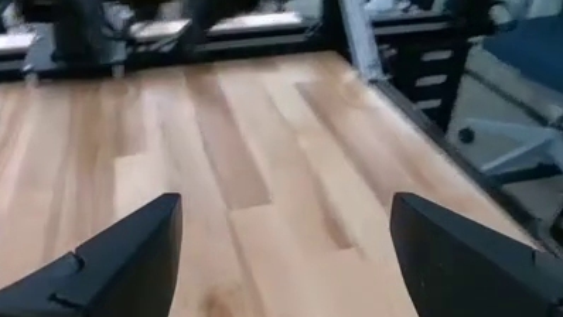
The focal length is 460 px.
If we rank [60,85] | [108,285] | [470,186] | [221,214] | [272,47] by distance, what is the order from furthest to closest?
1. [272,47]
2. [60,85]
3. [470,186]
4. [221,214]
5. [108,285]

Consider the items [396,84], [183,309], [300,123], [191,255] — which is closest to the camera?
[183,309]

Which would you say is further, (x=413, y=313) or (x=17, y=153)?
(x=17, y=153)

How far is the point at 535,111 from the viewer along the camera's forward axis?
7.549 ft

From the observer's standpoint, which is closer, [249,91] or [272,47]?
[249,91]

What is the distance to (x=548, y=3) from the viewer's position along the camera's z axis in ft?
5.967

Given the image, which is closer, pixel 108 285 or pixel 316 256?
pixel 108 285

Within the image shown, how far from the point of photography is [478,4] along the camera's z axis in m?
0.728

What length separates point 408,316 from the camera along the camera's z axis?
1.021 feet

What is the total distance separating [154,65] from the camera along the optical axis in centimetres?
61.4

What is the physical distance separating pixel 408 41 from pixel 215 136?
38.2 centimetres

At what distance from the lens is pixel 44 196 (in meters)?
0.391

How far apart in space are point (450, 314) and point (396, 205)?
0.029 metres

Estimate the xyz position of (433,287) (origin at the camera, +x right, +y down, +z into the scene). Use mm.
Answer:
(29, 25, 91)

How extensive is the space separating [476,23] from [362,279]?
56.6cm

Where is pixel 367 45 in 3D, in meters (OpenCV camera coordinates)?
(0.113, -0.150, 0.611)

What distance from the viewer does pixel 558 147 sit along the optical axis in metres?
1.817

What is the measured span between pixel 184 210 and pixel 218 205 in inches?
1.14

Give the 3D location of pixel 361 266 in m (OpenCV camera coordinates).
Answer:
(0.058, 0.079, 0.343)

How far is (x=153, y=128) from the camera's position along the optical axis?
1.606ft

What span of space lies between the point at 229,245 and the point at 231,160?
112 millimetres

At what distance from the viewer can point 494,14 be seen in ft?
2.434

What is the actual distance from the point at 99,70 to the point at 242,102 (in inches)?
7.91
